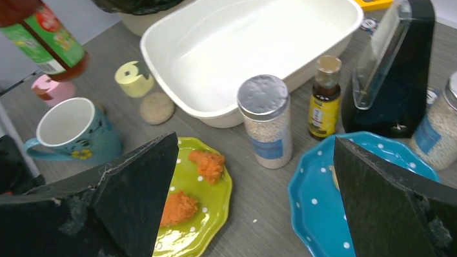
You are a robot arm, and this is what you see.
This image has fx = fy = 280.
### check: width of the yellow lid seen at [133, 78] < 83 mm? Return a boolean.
True

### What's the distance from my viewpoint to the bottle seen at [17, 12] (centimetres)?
About 26.9 cm.

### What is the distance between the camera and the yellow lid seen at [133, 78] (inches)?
About 16.2 in.

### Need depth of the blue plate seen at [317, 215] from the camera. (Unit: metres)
About 0.363 m.

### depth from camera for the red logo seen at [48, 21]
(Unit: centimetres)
About 29.4 cm.

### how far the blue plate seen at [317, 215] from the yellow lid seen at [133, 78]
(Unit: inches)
About 12.8 in.

